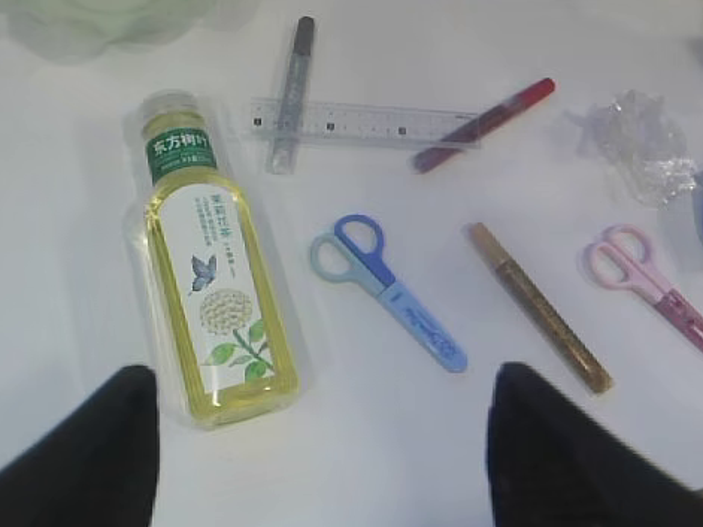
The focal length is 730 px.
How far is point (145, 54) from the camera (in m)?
0.523
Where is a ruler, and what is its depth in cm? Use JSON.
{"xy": [329, 123], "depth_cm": 51.1}
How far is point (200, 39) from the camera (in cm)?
53.4
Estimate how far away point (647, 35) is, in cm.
58.4
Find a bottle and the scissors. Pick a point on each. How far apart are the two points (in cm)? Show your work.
Bottle: pixel (239, 373), depth: about 37.8 cm
Scissors: pixel (367, 272), depth: about 46.8 cm
Difference across the image: about 8.6 cm
Depth difference = 46.8 - 37.8 = 9.0 cm
Straight-line distance = sqrt(difference across the image^2 + depth difference^2) = sqrt(8.6^2 + 9.0^2) = 12.4 cm
